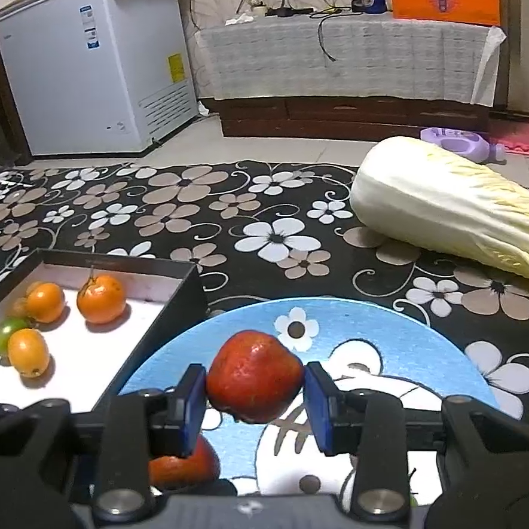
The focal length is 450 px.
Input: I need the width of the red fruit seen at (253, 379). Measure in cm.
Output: 2.9cm
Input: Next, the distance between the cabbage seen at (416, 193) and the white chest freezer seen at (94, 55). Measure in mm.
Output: 1813mm
